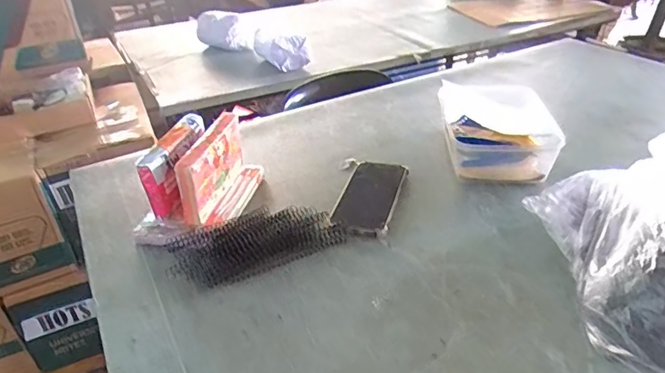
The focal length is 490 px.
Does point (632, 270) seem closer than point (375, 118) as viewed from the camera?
Yes

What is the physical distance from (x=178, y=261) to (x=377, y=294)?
247 mm

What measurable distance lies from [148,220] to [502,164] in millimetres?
526

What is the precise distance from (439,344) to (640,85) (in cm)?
89.0

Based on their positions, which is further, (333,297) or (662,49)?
(662,49)

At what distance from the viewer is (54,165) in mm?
1242

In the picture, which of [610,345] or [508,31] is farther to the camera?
[508,31]

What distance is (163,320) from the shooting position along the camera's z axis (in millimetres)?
551

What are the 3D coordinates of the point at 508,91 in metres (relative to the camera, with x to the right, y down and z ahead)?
(0.306, -0.166, 0.859)

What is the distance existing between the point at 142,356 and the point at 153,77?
5.321 feet

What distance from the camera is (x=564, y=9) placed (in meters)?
2.432

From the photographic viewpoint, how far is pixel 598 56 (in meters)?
1.236

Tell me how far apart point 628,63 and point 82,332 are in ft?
5.265

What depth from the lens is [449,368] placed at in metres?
0.477

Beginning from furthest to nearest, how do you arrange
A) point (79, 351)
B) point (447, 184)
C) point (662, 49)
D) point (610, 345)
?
point (662, 49) → point (79, 351) → point (447, 184) → point (610, 345)

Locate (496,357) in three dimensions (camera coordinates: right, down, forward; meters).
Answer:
(0.161, 0.169, 0.486)

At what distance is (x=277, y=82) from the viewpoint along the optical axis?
1659 mm

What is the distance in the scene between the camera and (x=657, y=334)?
43.8 centimetres

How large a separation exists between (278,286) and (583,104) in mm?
759

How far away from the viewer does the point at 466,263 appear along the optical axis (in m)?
0.609

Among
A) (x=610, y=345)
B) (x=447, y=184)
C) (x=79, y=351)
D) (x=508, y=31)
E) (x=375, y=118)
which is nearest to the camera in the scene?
(x=610, y=345)

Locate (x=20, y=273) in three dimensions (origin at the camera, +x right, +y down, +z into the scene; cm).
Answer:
(-81.0, 22.7, 128.2)

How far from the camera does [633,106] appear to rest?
980mm
